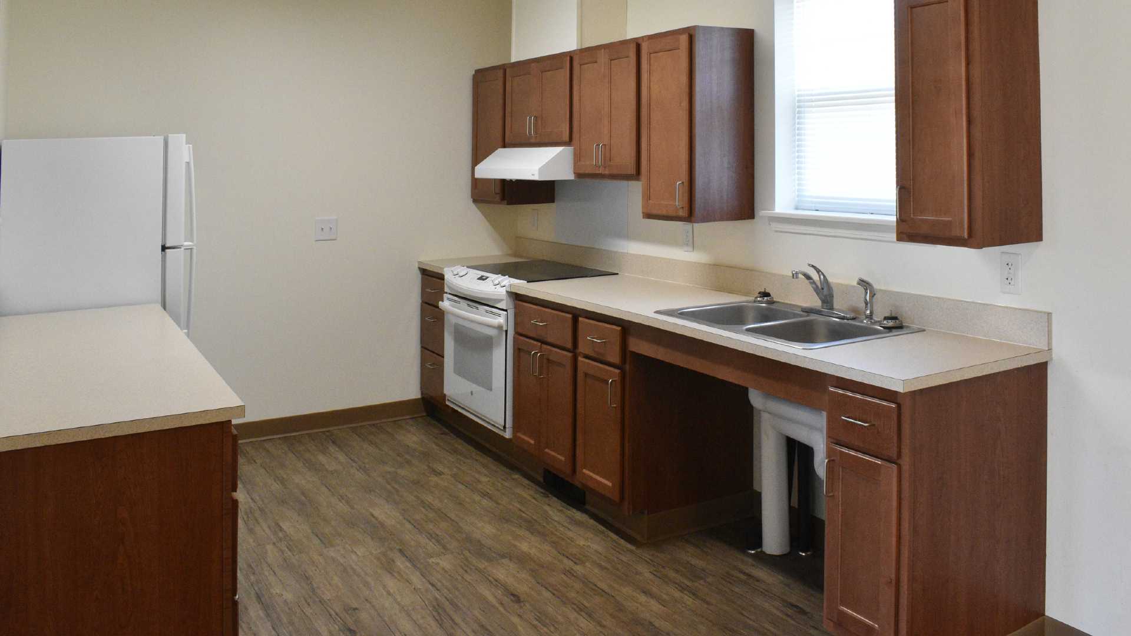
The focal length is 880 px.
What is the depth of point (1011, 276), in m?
2.621
